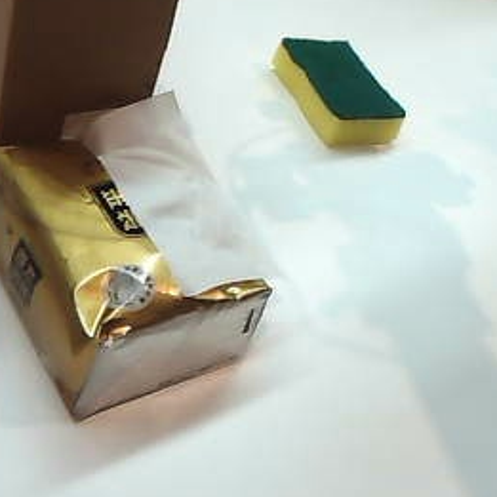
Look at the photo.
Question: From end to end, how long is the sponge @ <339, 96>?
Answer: Around 11.5 cm

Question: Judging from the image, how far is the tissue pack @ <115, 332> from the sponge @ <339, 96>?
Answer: Around 32.4 cm

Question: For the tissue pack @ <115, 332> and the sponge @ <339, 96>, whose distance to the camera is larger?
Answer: The sponge

